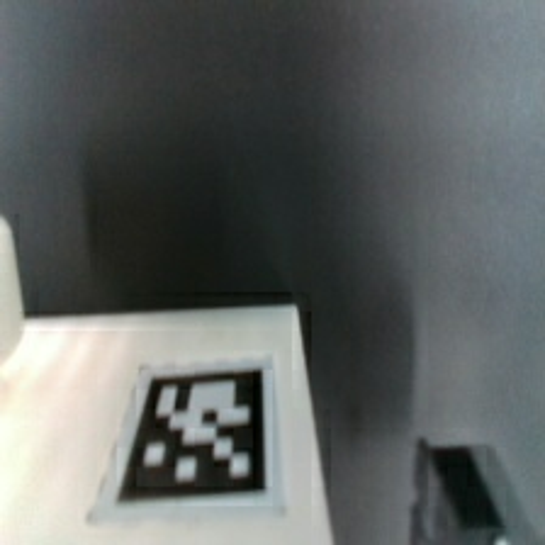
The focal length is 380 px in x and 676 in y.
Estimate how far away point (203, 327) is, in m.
0.08
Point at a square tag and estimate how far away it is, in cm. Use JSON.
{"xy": [200, 439], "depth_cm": 6.3}
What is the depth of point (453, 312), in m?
0.09
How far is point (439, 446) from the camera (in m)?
0.10
